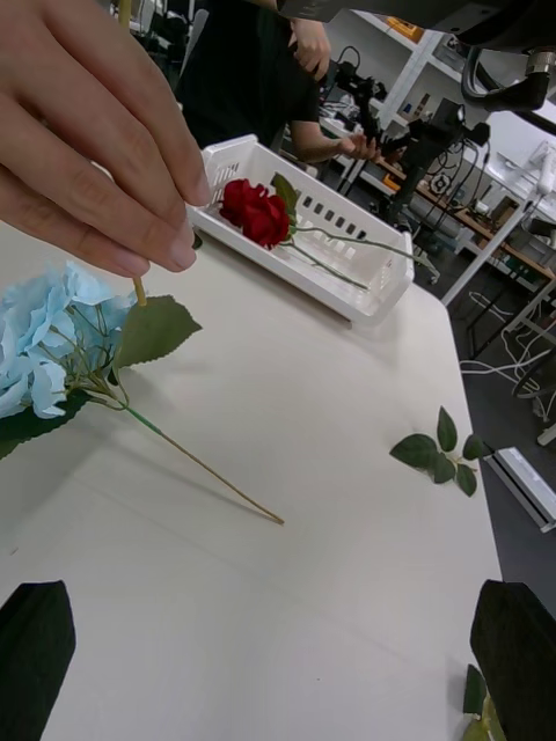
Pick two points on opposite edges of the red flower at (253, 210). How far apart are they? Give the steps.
Real span ≈ 12.8 cm
Edge pixels: (223, 191), (288, 232)
Span in pixels = √((288 - 223)² + (232 - 191)²) = 77 px
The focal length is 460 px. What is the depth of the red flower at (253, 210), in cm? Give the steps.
Distance = focal length · real span / span in pixels = 460 · 12.8 / 77 = 76.5 cm
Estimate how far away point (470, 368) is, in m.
3.126
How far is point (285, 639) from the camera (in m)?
0.320
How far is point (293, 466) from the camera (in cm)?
44.9
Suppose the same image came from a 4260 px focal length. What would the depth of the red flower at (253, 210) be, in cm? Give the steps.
Distance = focal length · real span / span in pixels = 4260 · 12.8 / 77 = 708.2 cm
